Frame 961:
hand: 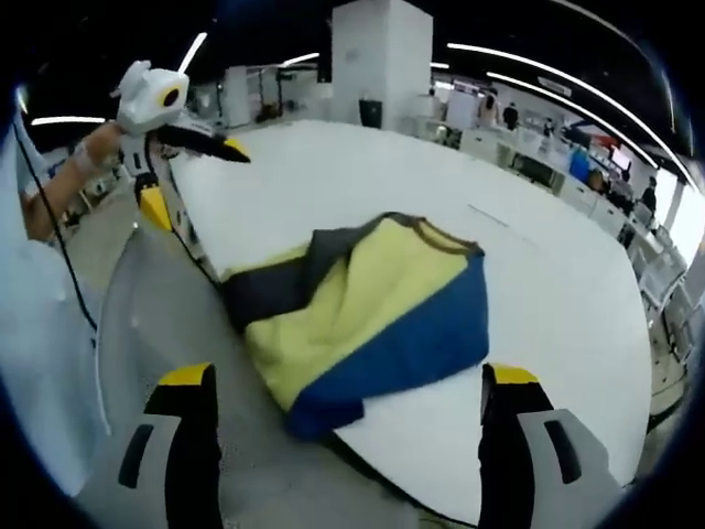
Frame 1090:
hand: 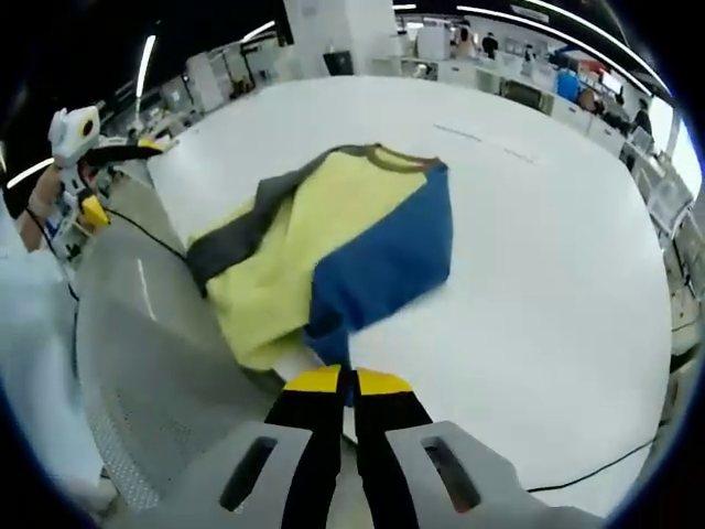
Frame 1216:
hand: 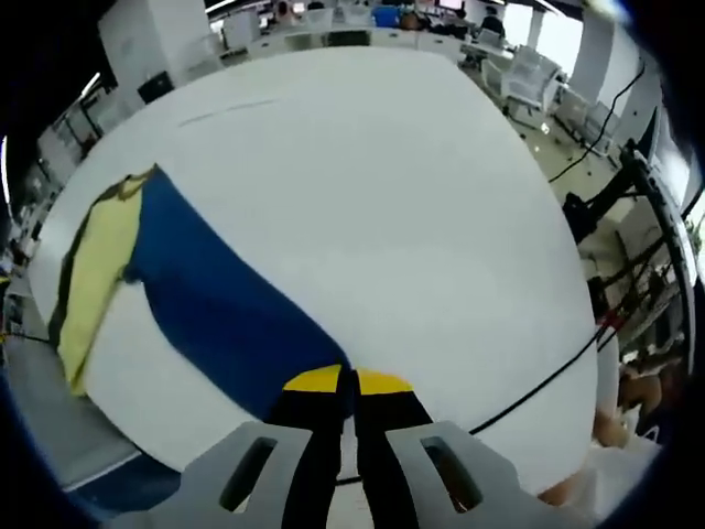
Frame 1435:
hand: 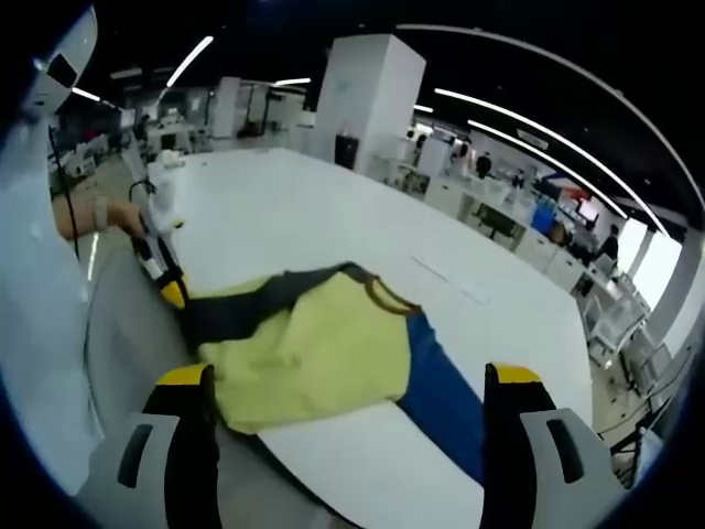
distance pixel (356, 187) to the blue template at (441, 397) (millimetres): 1037
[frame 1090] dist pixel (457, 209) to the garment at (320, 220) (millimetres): 189
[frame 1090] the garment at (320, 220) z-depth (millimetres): 299
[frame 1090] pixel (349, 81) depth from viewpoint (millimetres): 931
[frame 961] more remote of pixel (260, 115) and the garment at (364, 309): pixel (260, 115)
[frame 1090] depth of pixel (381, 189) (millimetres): 328
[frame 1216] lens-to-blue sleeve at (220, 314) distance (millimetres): 162
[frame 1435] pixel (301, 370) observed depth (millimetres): 289
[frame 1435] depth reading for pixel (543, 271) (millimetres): 1729
